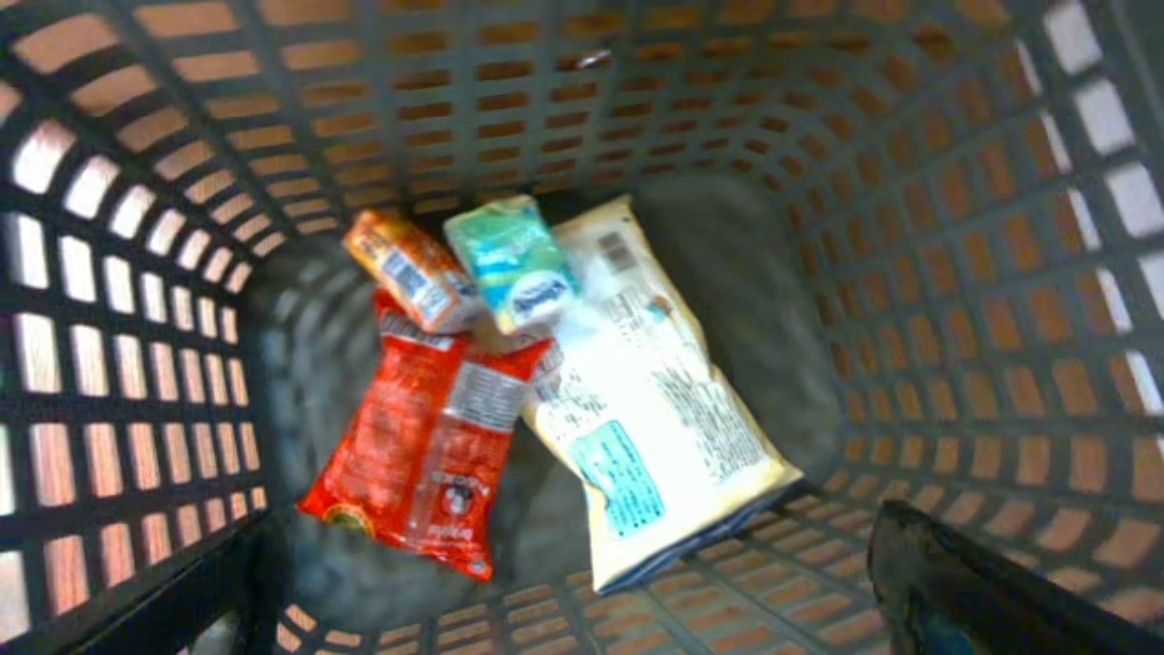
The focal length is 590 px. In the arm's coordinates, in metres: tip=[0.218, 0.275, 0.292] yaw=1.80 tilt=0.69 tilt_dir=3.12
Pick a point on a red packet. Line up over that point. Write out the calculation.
Red packet: at (422, 437)
Where the gripper would land: (493, 477)
Gap right in the picture ≈ -0.038 m
Gap up in the picture ≈ 0.020 m
Picture right, in the arm's axes = (cos(yaw), sin(yaw)) = (cos(1.80), sin(1.80)) = (-0.227, 0.974)
Picture up, in the arm's axes = (-sin(yaw), cos(yaw)) = (-0.974, -0.227)
Move = gap right × picture right + gap up × picture up = -0.038 × (-0.227, 0.974) + 0.020 × (-0.974, -0.227) = (-0.011, -0.042) m
New position = tip + move = (0.218, 0.275) + (-0.011, -0.042) = (0.207, 0.233) m
Distance to move = √((-0.011)² + (-0.042)²) = 0.043 m
Lined up before the move (within 0.02 m)? 0.043 ≥ 0.02, so no
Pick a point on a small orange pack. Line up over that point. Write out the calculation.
Small orange pack: at (410, 270)
Where the gripper would land: (493, 477)
Gap right in the picture ≈ -0.050 m
Gap up in the picture ≈ 0.107 m
Picture right, in the arm's axes = (cos(yaw), sin(yaw)) = (cos(1.80), sin(1.80)) = (-0.227, 0.974)
Picture up, in the arm's axes = (-sin(yaw), cos(yaw)) = (-0.974, -0.227)
Move = gap right × picture right + gap up × picture up = -0.050 × (-0.227, 0.974) + 0.107 × (-0.974, -0.227) = (-0.093, -0.073) m
New position = tip + move = (0.218, 0.275) + (-0.093, -0.073) = (0.125, 0.202) m
Distance to move = √((-0.093)² + (-0.073)²) = 0.118 m
Lined up before the move (within 0.02 m)? 0.118 ≥ 0.02, so no
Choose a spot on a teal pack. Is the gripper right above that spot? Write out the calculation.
Teal pack: at (510, 264)
Where the gripper would land: (493, 477)
Gap right in the picture ≈ 0.003 m
Gap up in the picture ≈ 0.114 m
Picture right, in the arm's axes = (cos(yaw), sin(yaw)) = (cos(1.80), sin(1.80)) = (-0.227, 0.974)
Picture up, in the arm's axes = (-sin(yaw), cos(yaw)) = (-0.974, -0.227)
Move = gap right × picture right + gap up × picture up = 0.003 × (-0.227, 0.974) + 0.114 × (-0.974, -0.227) = (-0.112, -0.023) m
New position = tip + move = (0.218, 0.275) + (-0.112, -0.023) = (0.106, 0.252) m
Distance to move = √((-0.112)² + (-0.023)²) = 0.114 m
Lined up (within 0.02 m)? 0.114 ≥ 0.02, so no
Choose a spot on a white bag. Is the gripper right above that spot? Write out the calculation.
White bag: at (657, 401)
Where the gripper would land: (493, 477)
Gap right in the picture ≈ 0.090 m
Gap up in the picture ≈ 0.044 m
Picture right, in the arm's axes = (cos(yaw), sin(yaw)) = (cos(1.80), sin(1.80)) = (-0.227, 0.974)
Picture up, in the arm's axes = (-sin(yaw), cos(yaw)) = (-0.974, -0.227)
Move = gap right × picture right + gap up × picture up = 0.090 × (-0.227, 0.974) + 0.044 × (-0.974, -0.227) = (-0.063, 0.078) m
New position = tip + move = (0.218, 0.275) + (-0.063, 0.078) = (0.155, 0.353) m
Distance to move = √((-0.063)² + 0.078²) = 0.100 m
Lined up (within 0.02 m)? 0.100 ≥ 0.02, so no
